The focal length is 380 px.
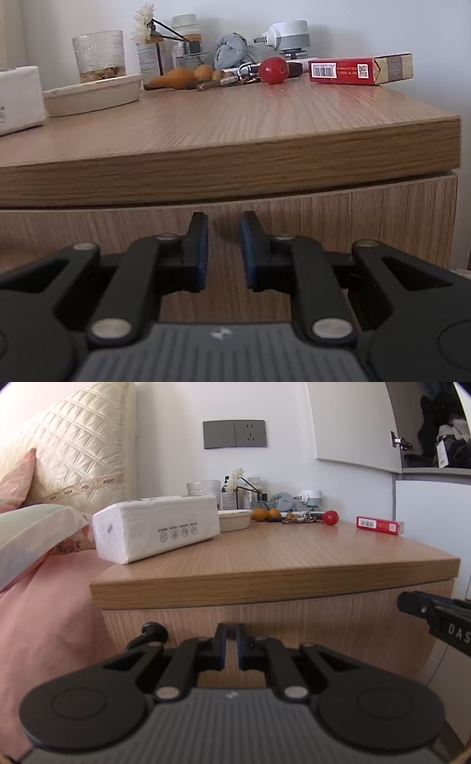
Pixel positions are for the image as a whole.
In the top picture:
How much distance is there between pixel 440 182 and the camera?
0.160 metres

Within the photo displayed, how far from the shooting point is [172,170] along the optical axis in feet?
0.541

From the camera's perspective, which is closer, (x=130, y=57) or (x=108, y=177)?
(x=108, y=177)

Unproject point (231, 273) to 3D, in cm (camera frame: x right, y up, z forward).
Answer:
(-0.2, -3.8, 16.9)

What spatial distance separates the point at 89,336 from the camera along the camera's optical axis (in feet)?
0.191

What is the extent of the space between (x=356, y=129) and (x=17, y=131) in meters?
0.288

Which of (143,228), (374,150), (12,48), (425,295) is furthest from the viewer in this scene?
(12,48)

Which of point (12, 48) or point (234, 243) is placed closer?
point (234, 243)

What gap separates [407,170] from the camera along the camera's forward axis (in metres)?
0.157

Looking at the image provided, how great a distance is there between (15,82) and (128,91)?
0.452ft

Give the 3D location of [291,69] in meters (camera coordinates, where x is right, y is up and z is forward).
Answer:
(0.069, 0.145, 0.435)

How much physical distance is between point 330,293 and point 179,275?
0.040 metres

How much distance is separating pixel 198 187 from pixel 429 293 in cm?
11.6

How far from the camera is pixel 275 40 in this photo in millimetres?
510

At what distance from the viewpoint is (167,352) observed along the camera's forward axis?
5.6cm

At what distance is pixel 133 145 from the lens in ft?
0.579

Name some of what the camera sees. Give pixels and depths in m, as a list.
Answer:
- red box (359, 69): 0.275 m
- beige dish (93, 94): 0.364 m
- red ball (274, 69): 0.368 m

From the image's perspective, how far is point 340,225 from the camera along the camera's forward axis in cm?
17.1
